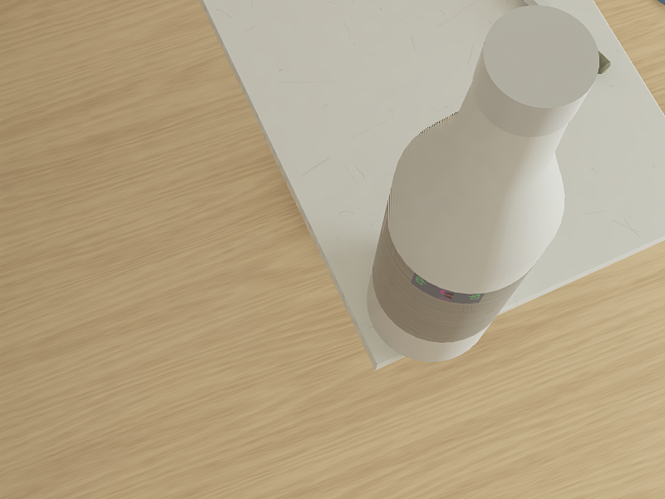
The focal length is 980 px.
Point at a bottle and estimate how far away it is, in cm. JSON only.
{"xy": [480, 189], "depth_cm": 29.8}
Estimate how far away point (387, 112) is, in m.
0.502
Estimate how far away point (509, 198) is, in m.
0.299
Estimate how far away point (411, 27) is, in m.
0.518
